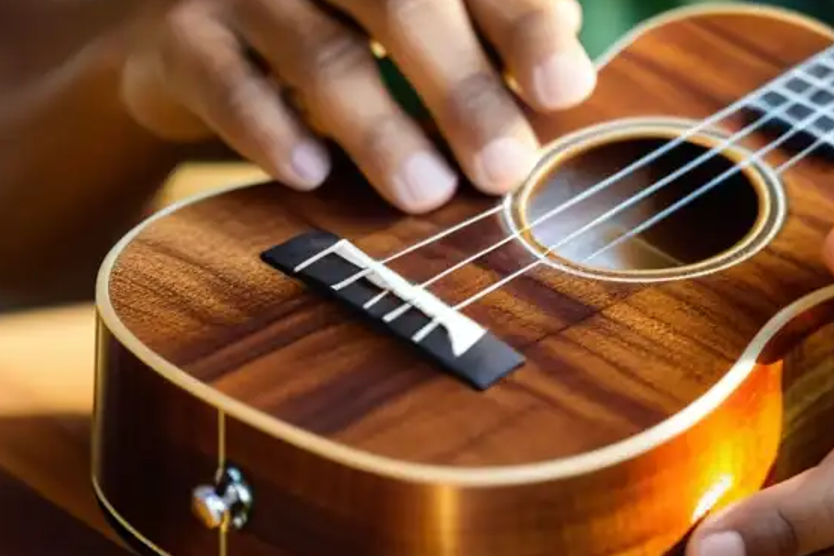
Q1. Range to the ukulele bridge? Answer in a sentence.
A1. Looking through the camera, the ukulele bridge is about 29.6 inches away.

